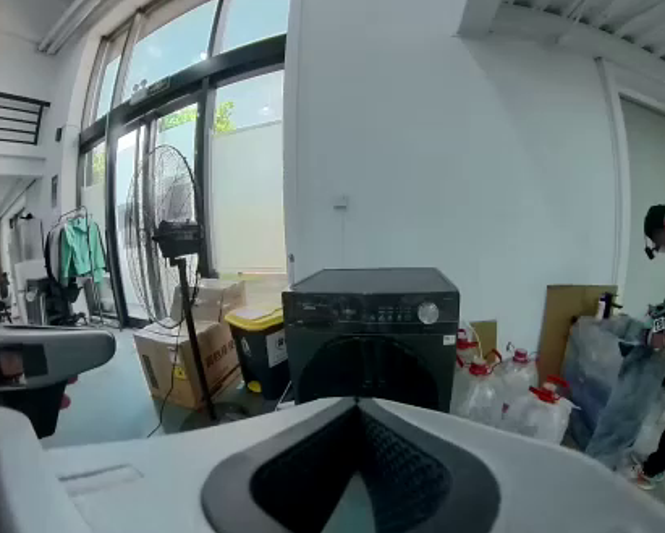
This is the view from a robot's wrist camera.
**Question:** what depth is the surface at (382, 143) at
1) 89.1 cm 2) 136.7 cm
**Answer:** 2

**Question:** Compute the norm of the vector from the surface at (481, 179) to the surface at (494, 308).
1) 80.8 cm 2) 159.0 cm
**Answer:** 1

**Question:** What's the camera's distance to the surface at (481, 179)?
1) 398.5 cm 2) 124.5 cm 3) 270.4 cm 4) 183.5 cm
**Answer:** 2

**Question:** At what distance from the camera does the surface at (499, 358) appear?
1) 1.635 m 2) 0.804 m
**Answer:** 2

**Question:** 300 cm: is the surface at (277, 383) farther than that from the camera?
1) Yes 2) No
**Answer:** 2

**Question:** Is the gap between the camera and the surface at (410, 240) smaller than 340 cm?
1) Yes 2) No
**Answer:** 1

